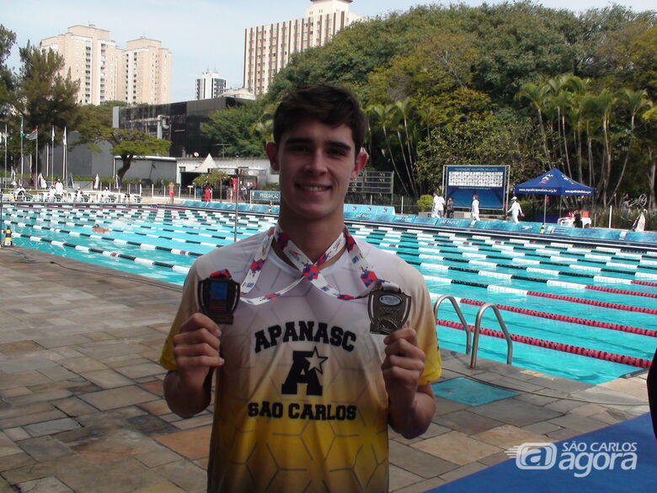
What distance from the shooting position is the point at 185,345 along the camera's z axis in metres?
1.52

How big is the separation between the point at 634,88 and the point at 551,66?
5069 mm

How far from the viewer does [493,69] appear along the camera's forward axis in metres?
34.1

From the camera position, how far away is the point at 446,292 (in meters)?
12.3

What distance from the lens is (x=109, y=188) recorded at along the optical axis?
4803cm

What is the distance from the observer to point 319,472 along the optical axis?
5.23 ft

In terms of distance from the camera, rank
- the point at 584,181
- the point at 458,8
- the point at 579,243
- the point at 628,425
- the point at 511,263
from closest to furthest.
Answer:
the point at 628,425, the point at 511,263, the point at 579,243, the point at 584,181, the point at 458,8

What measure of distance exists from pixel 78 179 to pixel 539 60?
39604 millimetres

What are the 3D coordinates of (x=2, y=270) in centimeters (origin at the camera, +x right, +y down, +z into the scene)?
(-574, 43, 1098)

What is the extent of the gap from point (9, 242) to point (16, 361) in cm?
1025

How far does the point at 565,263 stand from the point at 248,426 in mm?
15643

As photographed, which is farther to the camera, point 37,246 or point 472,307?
point 37,246

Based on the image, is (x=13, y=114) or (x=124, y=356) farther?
(x=13, y=114)

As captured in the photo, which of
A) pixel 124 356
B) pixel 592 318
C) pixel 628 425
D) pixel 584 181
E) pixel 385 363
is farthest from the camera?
pixel 584 181

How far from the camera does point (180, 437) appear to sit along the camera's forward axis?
4.05m

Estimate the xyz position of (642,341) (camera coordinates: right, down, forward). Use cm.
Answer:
(450, 137, 894)

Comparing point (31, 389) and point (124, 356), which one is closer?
point (31, 389)

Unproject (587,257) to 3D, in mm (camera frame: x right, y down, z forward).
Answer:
(7168, 303, 17234)

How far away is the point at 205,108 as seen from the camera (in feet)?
212

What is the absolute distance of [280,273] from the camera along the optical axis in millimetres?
1705

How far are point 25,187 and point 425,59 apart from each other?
32044 mm

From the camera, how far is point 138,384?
199 inches

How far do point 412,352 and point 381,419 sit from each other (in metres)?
0.28
